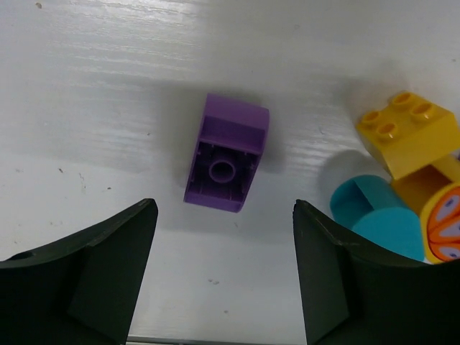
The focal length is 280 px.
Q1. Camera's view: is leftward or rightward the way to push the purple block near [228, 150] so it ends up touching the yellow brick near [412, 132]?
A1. Rightward

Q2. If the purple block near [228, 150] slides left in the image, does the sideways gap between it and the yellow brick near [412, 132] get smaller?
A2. No

